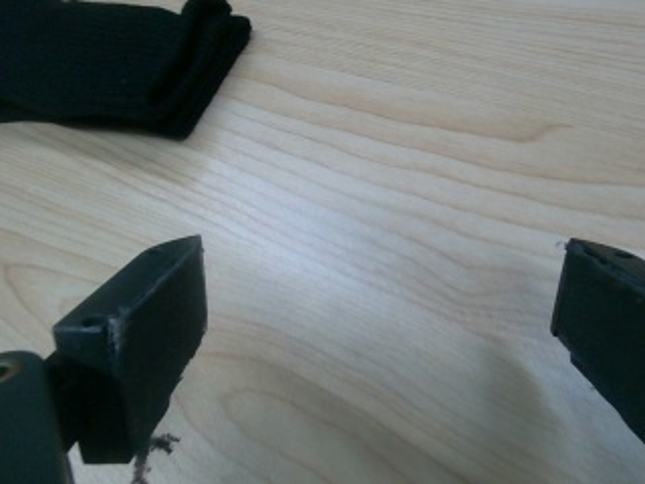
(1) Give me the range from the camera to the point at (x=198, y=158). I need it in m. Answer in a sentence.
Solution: The z-distance from the camera to the point at (x=198, y=158) is 0.170 meters.
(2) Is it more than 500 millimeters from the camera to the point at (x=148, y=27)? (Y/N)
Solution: N.
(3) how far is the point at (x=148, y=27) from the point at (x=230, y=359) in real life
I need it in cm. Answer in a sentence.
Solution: The 3D distance between the point at (x=230, y=359) and the point at (x=148, y=27) comes to 15.9 centimeters.
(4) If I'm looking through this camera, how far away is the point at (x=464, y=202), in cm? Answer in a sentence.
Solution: Looking through the camera, the point at (x=464, y=202) is about 14.1 centimeters away.
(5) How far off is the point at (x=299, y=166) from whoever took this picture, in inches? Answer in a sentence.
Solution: Relative to the camera, the point at (x=299, y=166) sits at a depth of 6.3 inches.
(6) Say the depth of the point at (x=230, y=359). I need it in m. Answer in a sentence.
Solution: The distance between the lens and the point at (x=230, y=359) is 0.127 meters.
